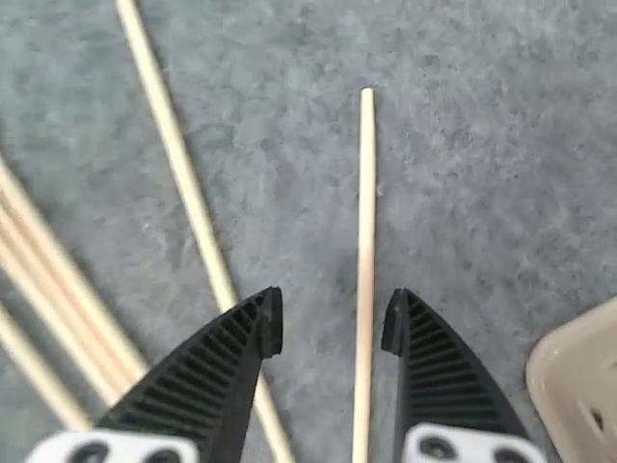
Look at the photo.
Operator: What's the distance from my viewpoint to the fuzzy grey tabletop at <482, 145>? Say it as you would aloud.
Robot: sixteen centimetres
Operator: Report the depth value at the surface at <496, 16>. Say it as you would aloud.
Robot: sixteen centimetres
Operator: What is the depth value of the surface at <395, 362>? Say it as you would aloud.
Robot: sixteen centimetres
Operator: How far is the fuzzy grey tabletop at <482, 145> away from the surface at <356, 270>? Say it as you would aloud.
Robot: seven centimetres
Operator: What's the depth to the surface at <352, 417>? Say it as you would aloud.
Robot: sixteen centimetres
Operator: how far between the surface at <352, 417> and the surface at <169, 316>
Say it as you would aloud.
Robot: eight centimetres
